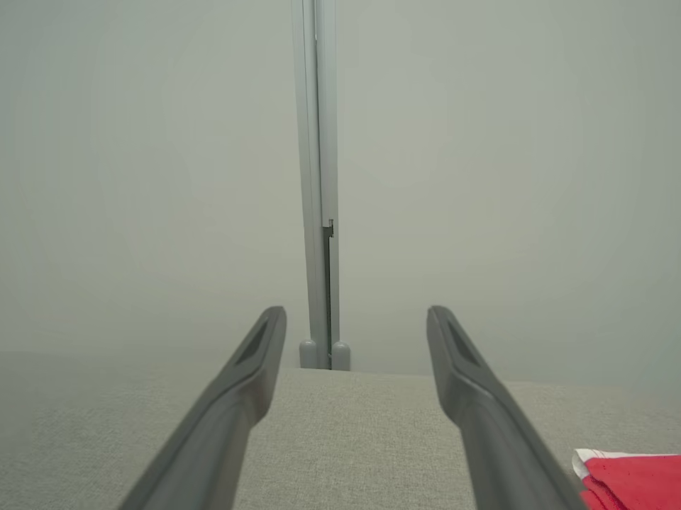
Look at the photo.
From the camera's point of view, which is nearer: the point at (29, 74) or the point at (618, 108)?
point at (618, 108)

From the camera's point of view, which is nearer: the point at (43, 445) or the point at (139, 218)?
point at (43, 445)

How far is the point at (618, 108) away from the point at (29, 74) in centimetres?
104.2

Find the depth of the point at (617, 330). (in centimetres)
61.9

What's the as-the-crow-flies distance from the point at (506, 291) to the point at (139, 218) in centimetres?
73.5

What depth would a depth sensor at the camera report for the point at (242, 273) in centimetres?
72.1

